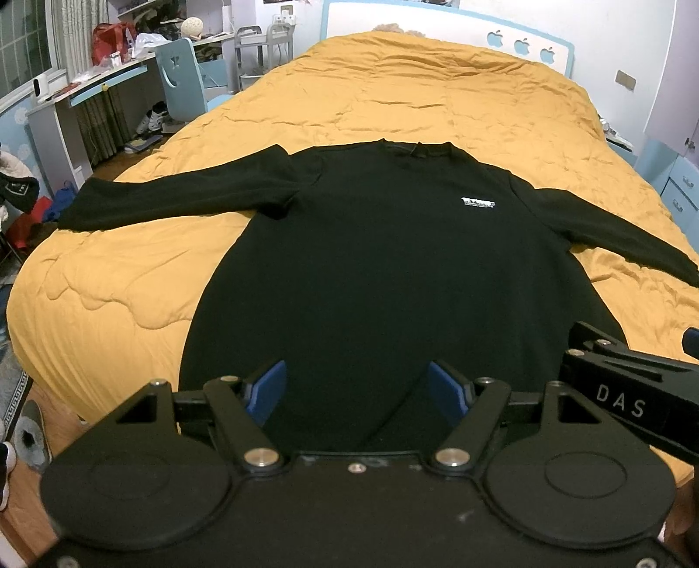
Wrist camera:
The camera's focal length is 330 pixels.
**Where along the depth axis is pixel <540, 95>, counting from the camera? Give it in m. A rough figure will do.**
Approx. 1.19 m

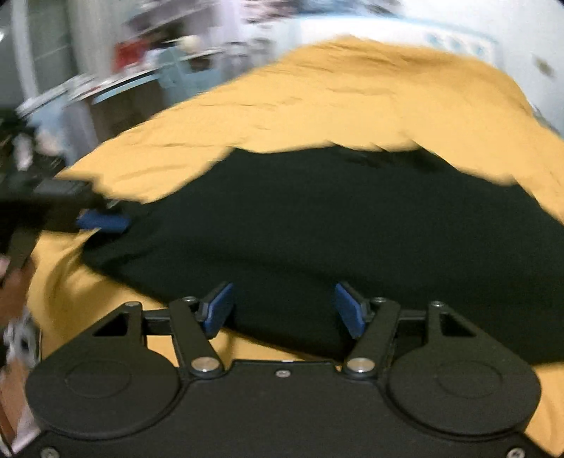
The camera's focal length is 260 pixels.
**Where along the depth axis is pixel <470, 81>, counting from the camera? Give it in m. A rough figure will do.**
Approx. 0.98 m

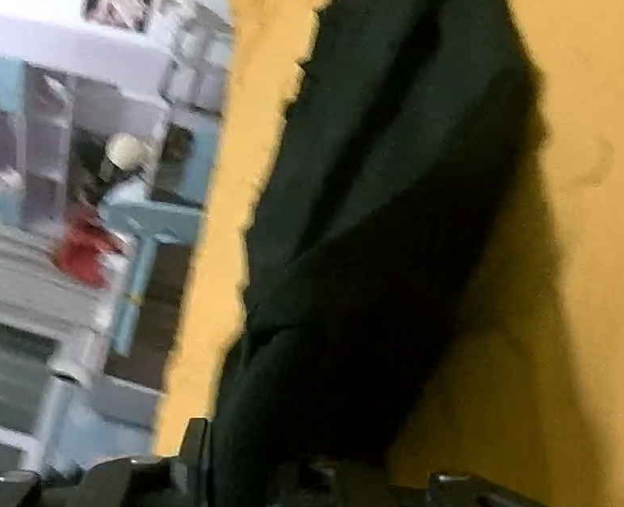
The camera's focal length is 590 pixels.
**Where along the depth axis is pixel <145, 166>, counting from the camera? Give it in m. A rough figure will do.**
Approx. 2.32 m

